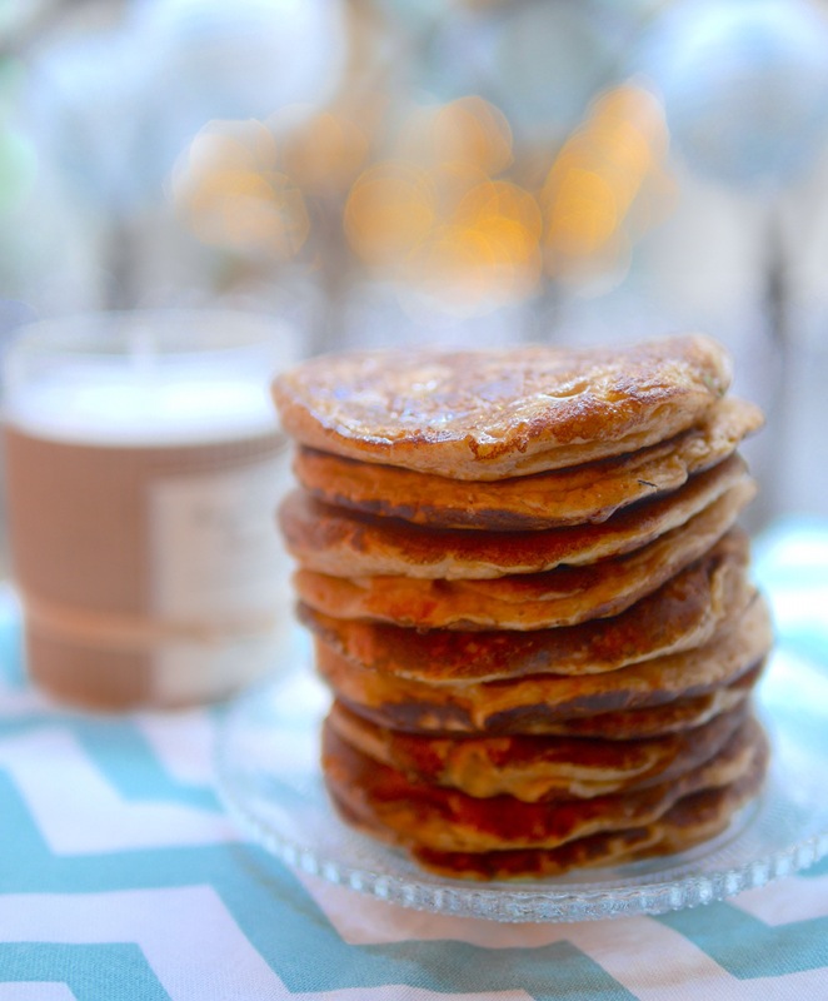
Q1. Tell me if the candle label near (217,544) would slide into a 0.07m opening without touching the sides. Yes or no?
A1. Yes.

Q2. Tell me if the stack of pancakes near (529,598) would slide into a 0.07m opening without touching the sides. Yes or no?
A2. No.

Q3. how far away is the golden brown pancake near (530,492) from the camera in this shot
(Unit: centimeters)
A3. 34.7cm.

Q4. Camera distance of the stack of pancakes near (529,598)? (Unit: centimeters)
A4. 35.0cm.

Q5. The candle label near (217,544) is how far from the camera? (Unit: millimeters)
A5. 458mm.

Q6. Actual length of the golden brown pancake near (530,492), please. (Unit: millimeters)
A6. 97mm.

